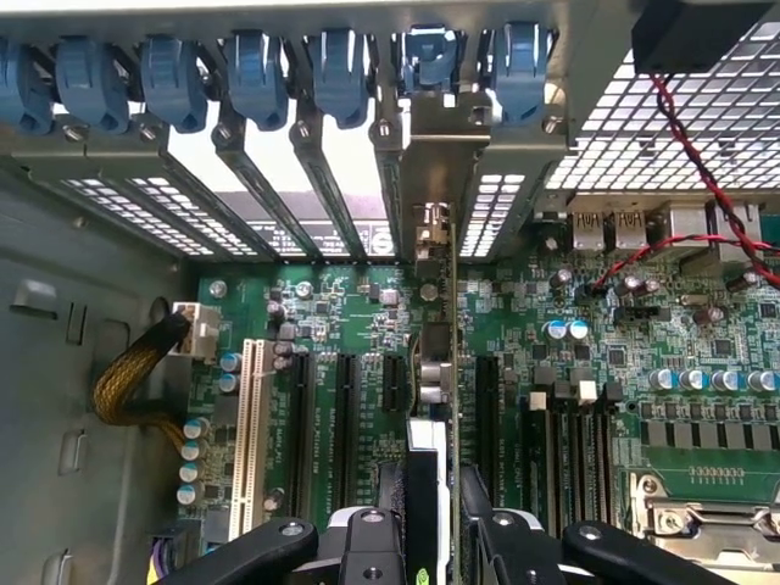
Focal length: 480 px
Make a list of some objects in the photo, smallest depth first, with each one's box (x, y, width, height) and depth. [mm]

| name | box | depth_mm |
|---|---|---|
| blue plastic clip | [492, 23, 55, 103] | 102 |
| blue plastic clip | [308, 29, 60, 100] | 107 |
| blue plastic clip | [225, 32, 64, 98] | 108 |
| blue plastic clip | [402, 29, 56, 65] | 109 |
| blue plastic clip | [141, 37, 66, 97] | 110 |
| blue plastic clip | [56, 38, 73, 96] | 110 |
| yellow-black cable bundle | [93, 313, 98, 137] | 155 |
| green motherboard | [180, 256, 600, 279] | 200 |
| black PCIe slot | [545, 411, 23, 126] | 200 |
| black memory slot | [567, 413, 22, 110] | 203 |
| black PCIe slot | [591, 413, 23, 111] | 203 |
| white PCI slot | [229, 339, 44, 201] | 206 |
| black memory slot | [518, 403, 21, 111] | 206 |
| black memory slot | [475, 356, 26, 150] | 210 |
| black PCIe slot | [333, 353, 28, 156] | 211 |
| black memory slot | [381, 355, 26, 57] | 212 |
| black PCIe slot | [286, 355, 30, 163] | 213 |

